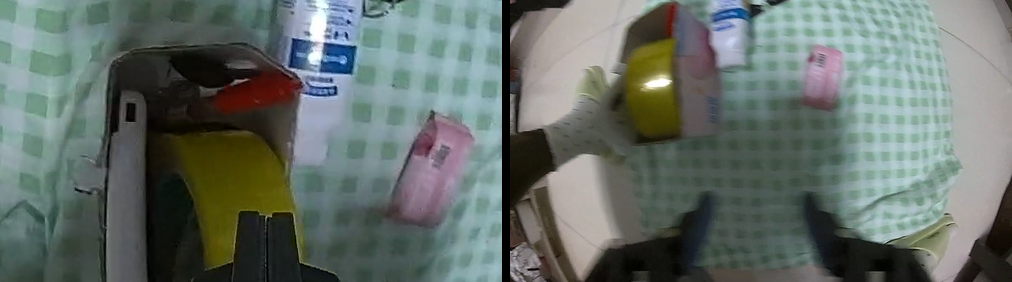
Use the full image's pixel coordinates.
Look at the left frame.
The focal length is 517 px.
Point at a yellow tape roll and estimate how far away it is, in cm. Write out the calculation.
Pixel: (223, 173)
Endpoints: (192, 201), (281, 161)
Apparent size = sqrt((281 - 192)^2 + (201 - 161)^2) = 98 px
Physical size ≈ 4.6 cm
Depth = focal length * physical size / apparent size = 517 * 4.6 / 98 = 24.3 cm
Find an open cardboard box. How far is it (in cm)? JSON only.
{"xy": [198, 65], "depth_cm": 24.1}
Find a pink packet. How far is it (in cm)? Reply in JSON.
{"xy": [431, 169], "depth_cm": 38.1}
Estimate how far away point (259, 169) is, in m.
0.24
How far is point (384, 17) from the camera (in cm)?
36.8
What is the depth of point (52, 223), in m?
0.32
